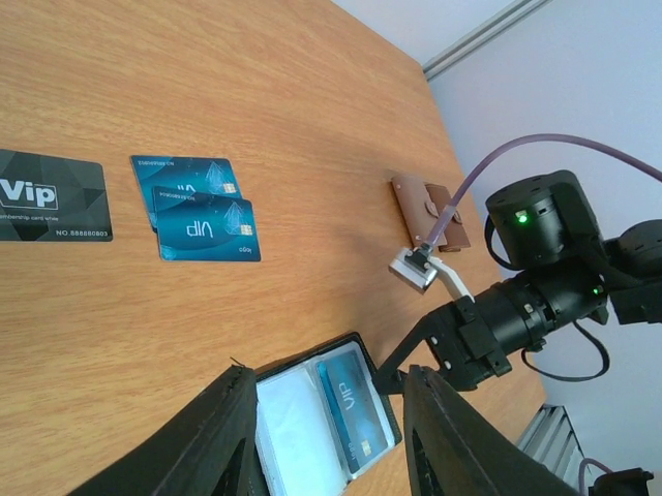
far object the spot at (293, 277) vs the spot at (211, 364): spot at (293, 277)
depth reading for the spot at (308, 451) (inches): 11.1
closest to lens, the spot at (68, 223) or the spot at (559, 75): spot at (68, 223)
